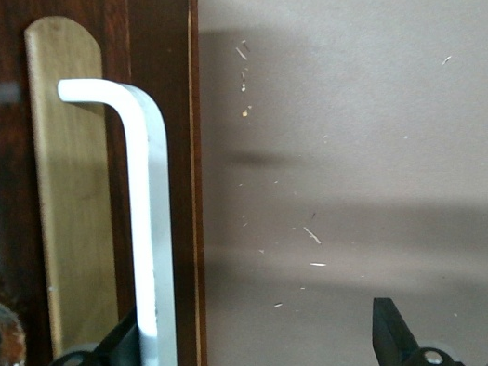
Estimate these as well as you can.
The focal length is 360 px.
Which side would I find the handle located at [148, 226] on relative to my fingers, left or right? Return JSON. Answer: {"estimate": "left"}
